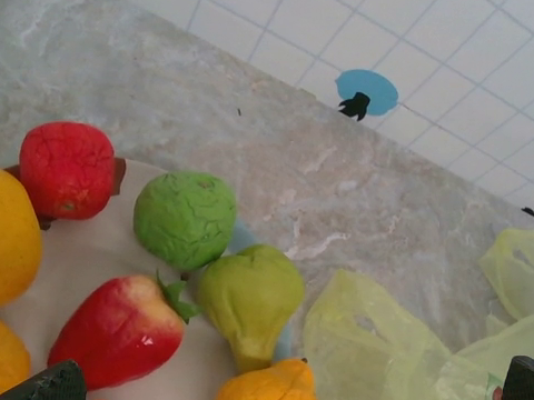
Could you work out how the green pear at (250, 298) must move to reach the red strawberry at (117, 331), in terms of the camera's left/right, up/down and forward/back?
a: left 7 centimetres, then down 1 centimetre, then back 4 centimetres
b: right 7 centimetres, then down 1 centimetre, then back 4 centimetres
a
Is the green pear at (250, 298) wider than 2.8 centimetres in width?
a: No
b: Yes
b
